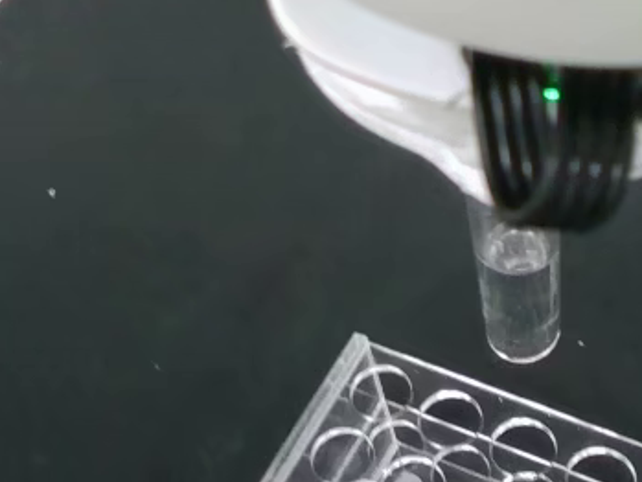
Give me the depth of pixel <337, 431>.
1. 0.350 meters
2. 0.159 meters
1
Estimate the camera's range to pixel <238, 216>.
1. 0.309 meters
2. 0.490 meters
2
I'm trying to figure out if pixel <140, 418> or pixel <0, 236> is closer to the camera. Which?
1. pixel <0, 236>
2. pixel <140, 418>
2
